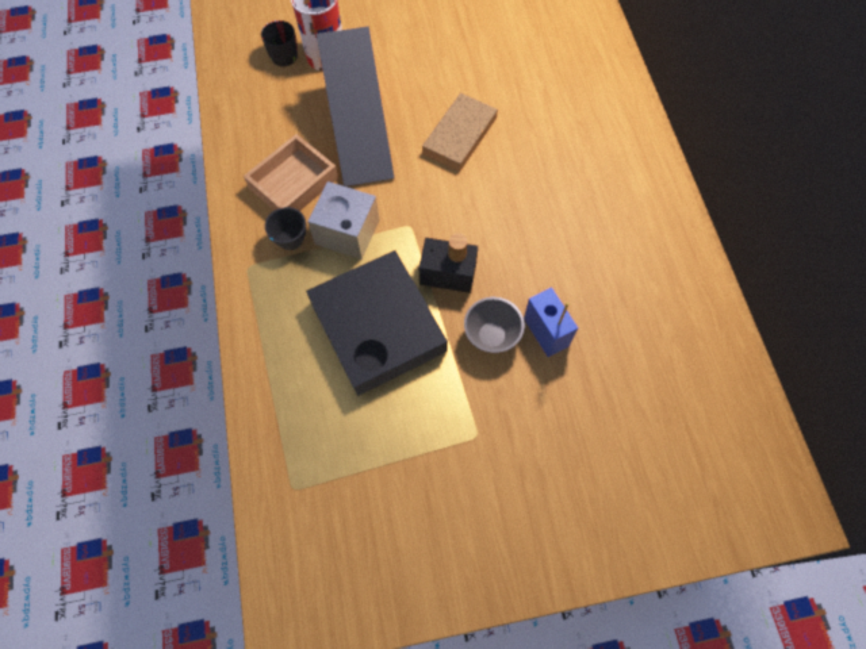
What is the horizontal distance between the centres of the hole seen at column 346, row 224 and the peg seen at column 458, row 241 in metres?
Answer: 0.175
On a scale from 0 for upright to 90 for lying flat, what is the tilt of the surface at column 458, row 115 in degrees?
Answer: 90
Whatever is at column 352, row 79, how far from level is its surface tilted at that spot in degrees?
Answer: 34
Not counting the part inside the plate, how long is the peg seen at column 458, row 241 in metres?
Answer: 0.039
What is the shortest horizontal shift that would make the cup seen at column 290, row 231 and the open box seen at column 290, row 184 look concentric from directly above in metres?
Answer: 0.110
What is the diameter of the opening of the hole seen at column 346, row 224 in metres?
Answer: 0.018
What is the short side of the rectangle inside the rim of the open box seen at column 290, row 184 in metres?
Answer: 0.083
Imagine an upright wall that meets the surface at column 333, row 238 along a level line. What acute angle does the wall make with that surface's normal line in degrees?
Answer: 90
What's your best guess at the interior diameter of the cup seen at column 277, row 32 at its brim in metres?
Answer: 0.059
